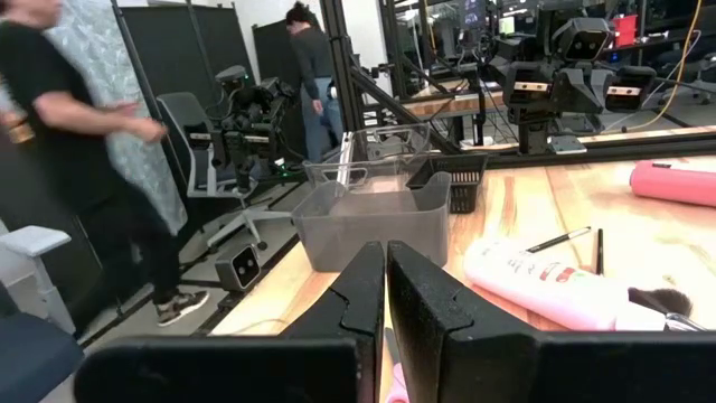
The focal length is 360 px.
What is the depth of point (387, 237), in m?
0.417
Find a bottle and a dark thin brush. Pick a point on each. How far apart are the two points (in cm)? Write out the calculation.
Bottle: at (580, 300), depth ≈ 29.1 cm
Dark thin brush: at (665, 300), depth ≈ 31.3 cm
Gap across the image ≈ 8.8 cm
Depth gap = 31.3 - 29.1 = 2.2 cm
Total distance = √(gap across the image² + depth gap²) = √(8.8² + 2.2²) = 9.1 cm
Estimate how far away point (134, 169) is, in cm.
203.9
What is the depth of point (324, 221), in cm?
43.5
